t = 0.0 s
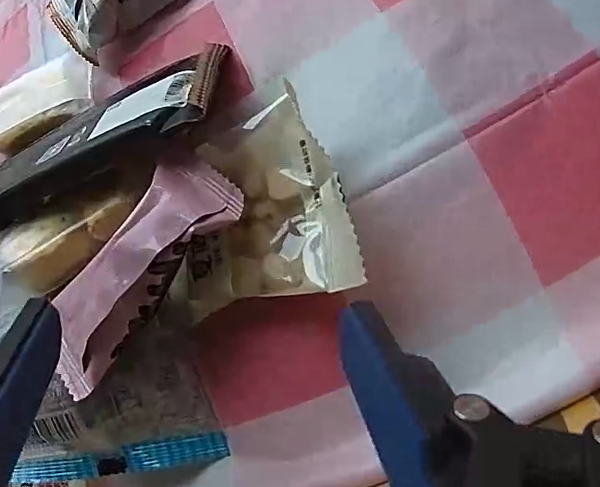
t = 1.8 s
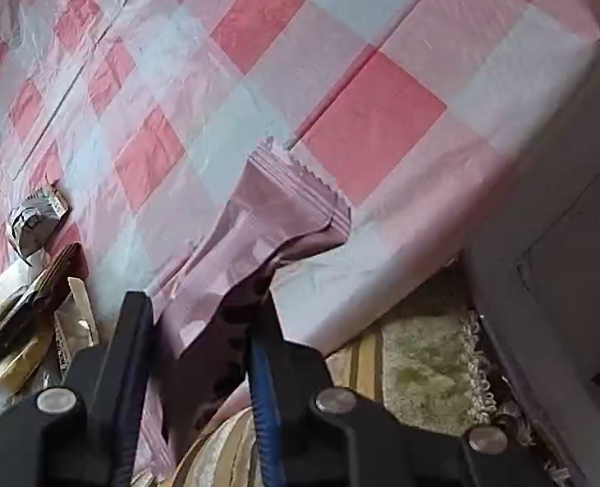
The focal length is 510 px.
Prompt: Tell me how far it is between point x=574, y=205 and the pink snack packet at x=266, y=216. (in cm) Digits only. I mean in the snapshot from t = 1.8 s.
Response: 25

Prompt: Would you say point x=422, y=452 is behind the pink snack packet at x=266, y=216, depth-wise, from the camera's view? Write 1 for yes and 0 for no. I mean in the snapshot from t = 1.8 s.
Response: 0

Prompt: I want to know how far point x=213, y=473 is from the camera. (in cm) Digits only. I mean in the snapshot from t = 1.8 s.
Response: 18

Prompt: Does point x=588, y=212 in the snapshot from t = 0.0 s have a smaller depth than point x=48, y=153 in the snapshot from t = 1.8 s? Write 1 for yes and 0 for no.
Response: 1

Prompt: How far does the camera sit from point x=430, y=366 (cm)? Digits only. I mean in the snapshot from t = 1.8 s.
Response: 18

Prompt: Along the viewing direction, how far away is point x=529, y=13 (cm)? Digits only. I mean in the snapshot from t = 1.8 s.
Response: 17

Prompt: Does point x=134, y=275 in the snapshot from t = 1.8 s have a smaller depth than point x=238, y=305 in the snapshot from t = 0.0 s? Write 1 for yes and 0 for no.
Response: 0

